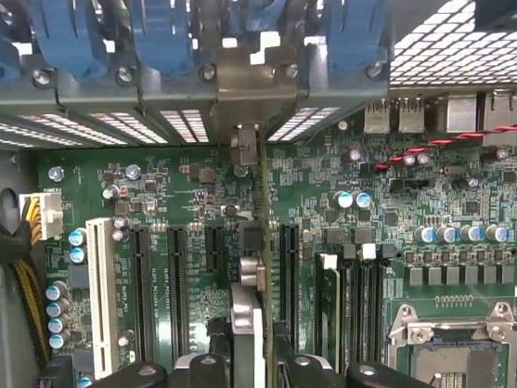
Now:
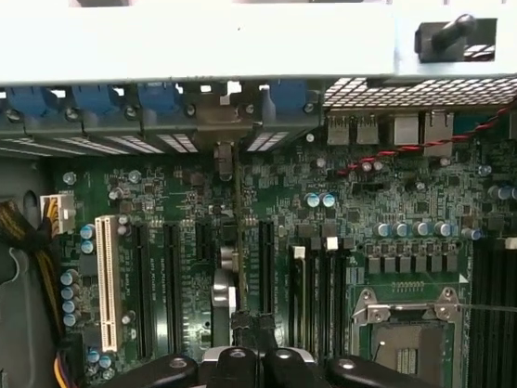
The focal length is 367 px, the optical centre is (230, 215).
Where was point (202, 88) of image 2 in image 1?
[225, 42]
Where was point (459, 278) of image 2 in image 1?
[515, 291]
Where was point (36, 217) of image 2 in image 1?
[16, 221]
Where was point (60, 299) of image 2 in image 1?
[46, 317]
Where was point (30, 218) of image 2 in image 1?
[8, 222]
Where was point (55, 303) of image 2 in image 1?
[39, 321]
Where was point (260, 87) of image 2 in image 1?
[306, 41]
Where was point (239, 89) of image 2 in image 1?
[276, 42]
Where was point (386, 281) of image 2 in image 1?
[429, 295]
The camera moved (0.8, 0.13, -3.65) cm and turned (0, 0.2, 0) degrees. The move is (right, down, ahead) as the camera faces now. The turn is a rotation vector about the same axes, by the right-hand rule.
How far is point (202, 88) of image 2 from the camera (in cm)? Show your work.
Same point in image 1: (225, 42)
Lens distortion: small
With the camera's turn undone = (225, 42) rotated by (0, -0.2, 0) degrees = (224, 42)
Parallax in y = 42 - 88 = -46 px
Pixels from centre = 42 - 215 = -173 px
Depth = (focal length * move down - pixels from centre * move ahead) / parallax = (367 * 0.13 - (-173) * (-3.65)) / (-46) = (47.71 - 631.45) / (-46) = -583.74 / (-46) = 12.7 cm
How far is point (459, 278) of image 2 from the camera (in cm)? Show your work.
Same point in image 1: (515, 291)
Lens distortion: small
With the camera's turn undone = (515, 291) rotated by (0, -0.2, 0) degrees = (513, 291)
Parallax in x = 513 - 459 = 54 px
Pixels from centre = 513 - 230 = 283 px
Depth = (focal length * move right - pixels from centre * move ahead) / parallax = (367 * 0.8 - 283 * (-3.65)) / 54 = (293.6 - (-1032.95)) / 54 = 1326.55 / 54 = 24.6 cm
